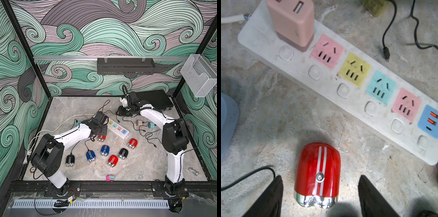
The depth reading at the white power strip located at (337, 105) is 158 millimetres.
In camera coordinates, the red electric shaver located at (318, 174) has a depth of 142 millimetres.
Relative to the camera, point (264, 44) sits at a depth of 145 millimetres.
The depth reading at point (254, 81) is 165 millimetres.
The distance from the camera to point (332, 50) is 163 millimetres.
